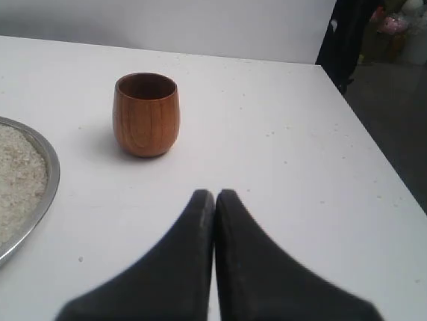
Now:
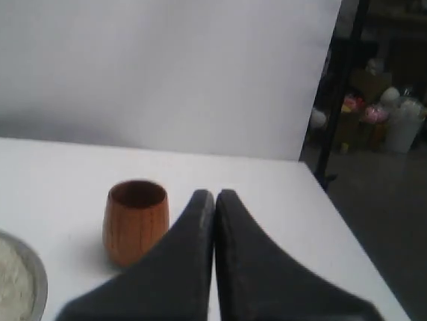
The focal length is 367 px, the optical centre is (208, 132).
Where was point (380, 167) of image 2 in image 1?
[393, 80]
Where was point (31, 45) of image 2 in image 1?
out of view
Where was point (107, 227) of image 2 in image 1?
[117, 116]
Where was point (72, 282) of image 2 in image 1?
[85, 168]
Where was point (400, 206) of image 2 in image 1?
[409, 119]
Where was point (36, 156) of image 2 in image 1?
[40, 51]
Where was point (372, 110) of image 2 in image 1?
[392, 19]
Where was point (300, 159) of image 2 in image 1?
[317, 63]
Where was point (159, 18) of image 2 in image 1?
out of view
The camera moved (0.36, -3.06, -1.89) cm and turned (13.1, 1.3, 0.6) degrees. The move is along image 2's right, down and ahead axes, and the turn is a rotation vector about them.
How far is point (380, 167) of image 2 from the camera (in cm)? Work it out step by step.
In image 1: (393, 80)
Lens distortion: small
With the camera's turn undone = (393, 80) rotated by (-13.1, -1.3, -0.6) degrees = (381, 163)
Parallax in y = 163 - 167 = -4 px, too small to triangulate
Depth by eye ≈ 297.6 cm
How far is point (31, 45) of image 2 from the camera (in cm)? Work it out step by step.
In image 1: out of view, so can't triangulate
Depth by eye ≈ 66.7 cm
